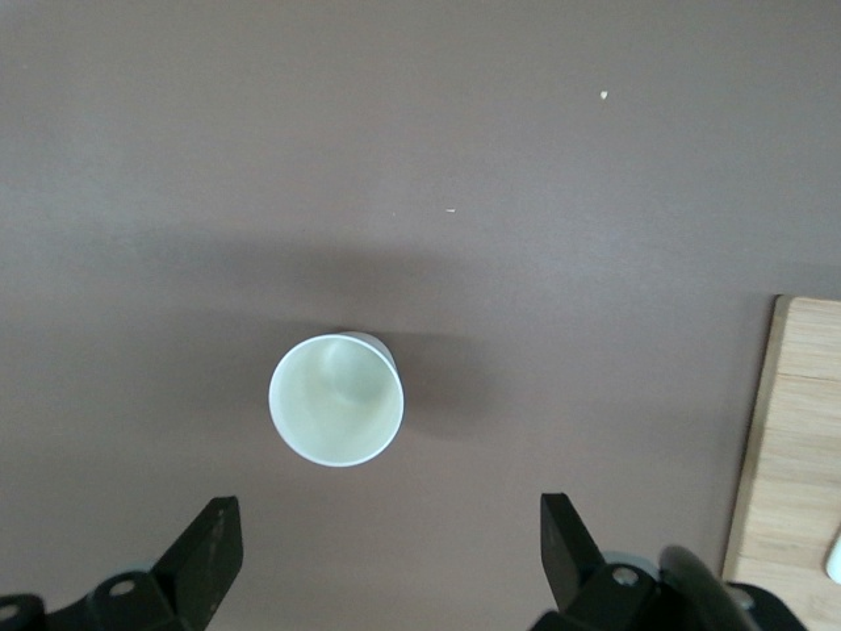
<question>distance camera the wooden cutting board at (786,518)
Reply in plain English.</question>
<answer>Estimated at 345 millimetres.</answer>
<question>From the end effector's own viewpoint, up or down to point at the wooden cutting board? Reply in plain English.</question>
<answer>Should be down.</answer>
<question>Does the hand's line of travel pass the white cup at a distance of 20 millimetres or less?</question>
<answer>Nope</answer>
